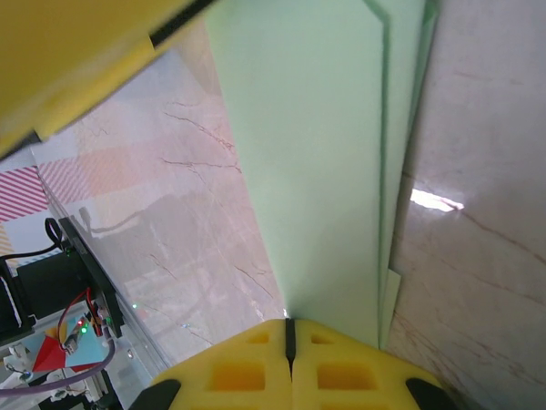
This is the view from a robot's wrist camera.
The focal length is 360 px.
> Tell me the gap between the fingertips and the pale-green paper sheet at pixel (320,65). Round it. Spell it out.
Three inches
